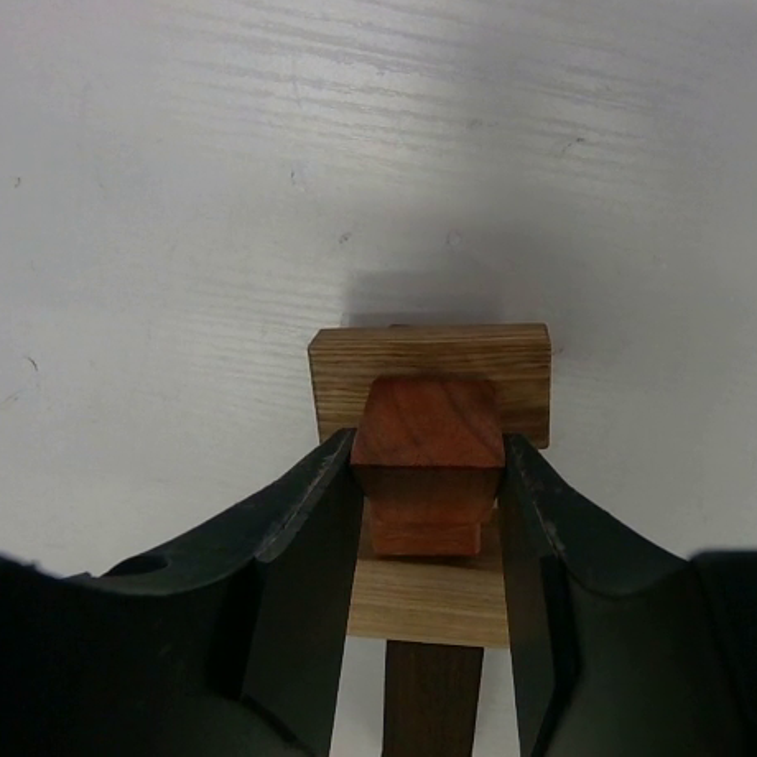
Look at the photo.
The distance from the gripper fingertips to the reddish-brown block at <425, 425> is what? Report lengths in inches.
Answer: 0.5 in
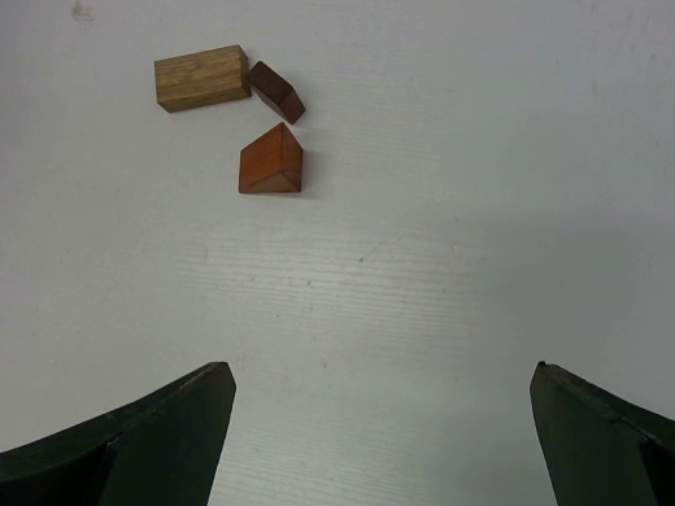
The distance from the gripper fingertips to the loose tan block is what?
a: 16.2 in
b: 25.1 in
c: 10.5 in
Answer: c
